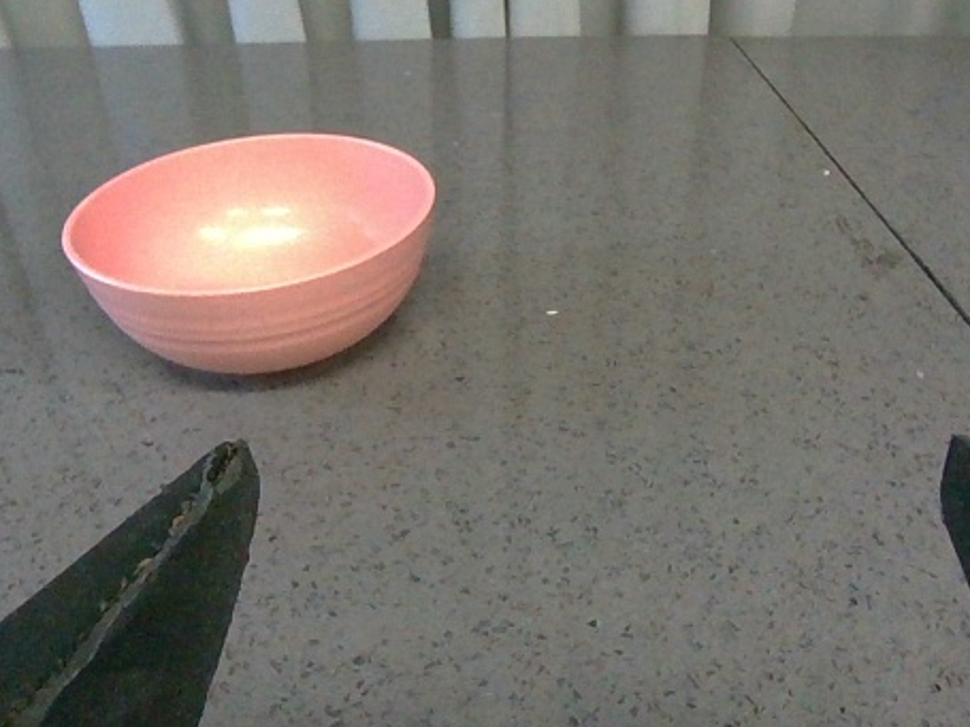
The bowl measures 12 cm across.
The bowl appears at a camera distance of 39 cm.
